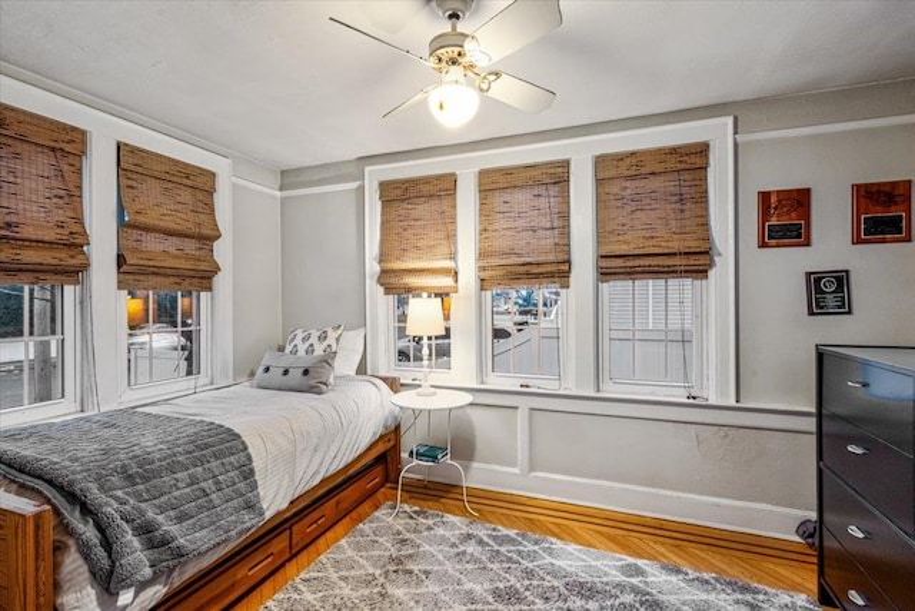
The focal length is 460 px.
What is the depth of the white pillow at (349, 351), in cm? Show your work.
Endpoints: (356, 328), (345, 376)
Actual size ≈ 37.6 cm
Apparent size = √((356 − 345)² + (376 − 328)²) = 49 px
Distance from the camera = focal length × actual size ÷ apparent size = 460 × 37.6 ÷ 49 = 353.0 cm
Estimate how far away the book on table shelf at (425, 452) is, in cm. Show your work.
Endpoints: (409, 450), (447, 456)
Actual size ≈ 25.5 cm
Apparent size = √((447 − 409)² + (456 − 450)²) = 38 px
Distance from the camera = focal length × actual size ÷ apparent size = 460 × 25.5 ÷ 38 = 308.7 cm
